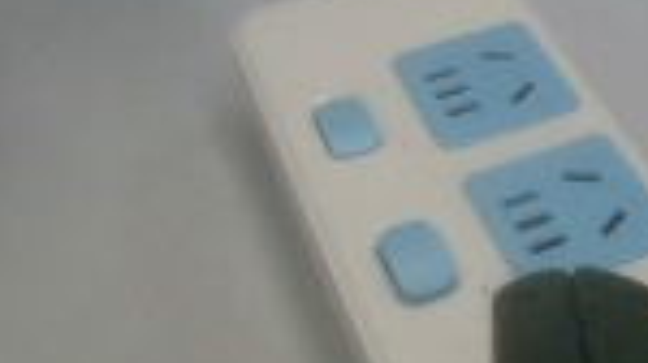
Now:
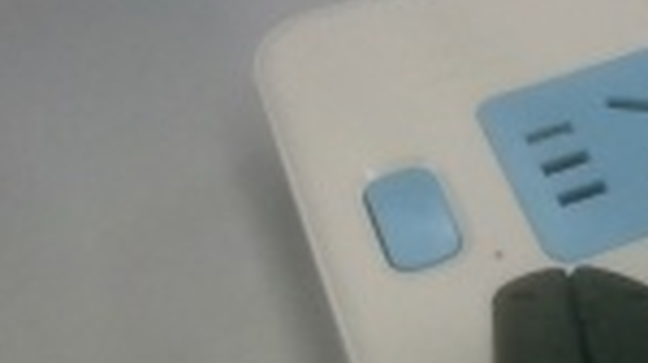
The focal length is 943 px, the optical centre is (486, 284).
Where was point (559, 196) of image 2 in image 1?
[447, 111]
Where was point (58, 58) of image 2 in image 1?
[72, 49]
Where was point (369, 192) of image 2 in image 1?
[316, 112]
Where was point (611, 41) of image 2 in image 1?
[485, 17]
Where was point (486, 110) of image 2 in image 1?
[397, 61]
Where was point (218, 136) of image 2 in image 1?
[199, 101]
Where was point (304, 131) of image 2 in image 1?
[269, 76]
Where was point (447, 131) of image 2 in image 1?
[370, 74]
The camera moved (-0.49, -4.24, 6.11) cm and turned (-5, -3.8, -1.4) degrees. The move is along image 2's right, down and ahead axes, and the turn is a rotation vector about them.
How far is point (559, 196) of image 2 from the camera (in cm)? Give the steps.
Same point in image 1: (447, 111)
Lens distortion: small
Without the rotation = (447, 111) rotated by (5, 3.8, 1.4) degrees = (515, 24)
Shift in y = 24 − 196 = -172 px
Pixels from centre = 24 − 284 = -260 px
Depth = (focal length × move down − pixels from centre × move ahead) / shift = (943 × (-4.24) − (-260) × 6.11) / (-172) = (-3998.32 − (-1588.6)) / (-172) = -2409.72 / (-172) = 14.0 cm
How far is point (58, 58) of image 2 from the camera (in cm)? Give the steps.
Same point in image 1: (72, 49)
Lens distortion: small
Without the rotation = (72, 49) rotated by (5, 3.8, 1.4) degrees = (142, -42)
Shift in y = -42 − 58 = -100 px
Pixels from centre = -42 − 284 = -326 px
Depth = (focal length × move down − pixels from centre × move ahead) / shift = (943 × (-4.24) − (-326) × 6.11) / (-100) = (-3998.32 − (-1991.86)) / (-100) = -2006.46 / (-100) = 20.1 cm
